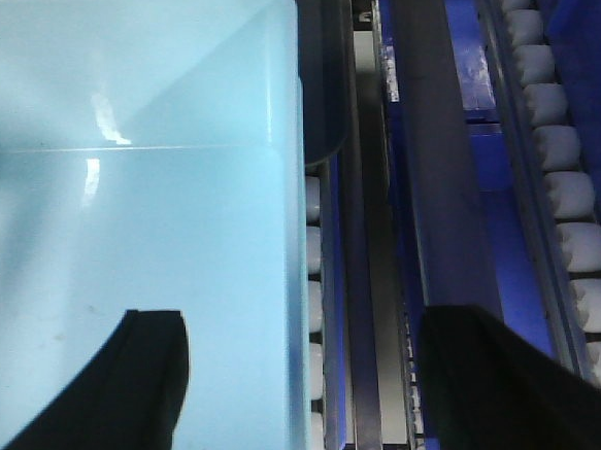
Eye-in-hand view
Tell me the distance between the camera and point <564, 336>. Tell me briefly. 31.3 centimeters from the camera.
Tell me the distance between the camera and point <593, 194>. Tell me briefly. 32.7 centimeters from the camera.
Tell me the distance between the camera and point <245, 75>. Tell me briefly. 23.5 centimeters from the camera.
Tell me the distance between the camera and point <597, 320>. Tell me briefly. 30.2 centimeters from the camera.
Tell me the distance between the camera and point <185, 293>. Tell me briefly. 25.2 centimeters from the camera.
Tell me the distance between the camera and point <540, 252>. Tell me briefly. 33.3 centimeters from the camera.
